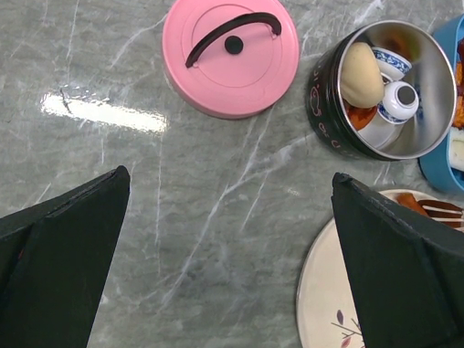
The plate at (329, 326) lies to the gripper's right.
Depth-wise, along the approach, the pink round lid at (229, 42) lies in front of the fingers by 177mm.
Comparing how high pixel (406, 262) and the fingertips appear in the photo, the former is lower.
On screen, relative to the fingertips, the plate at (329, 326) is lower.
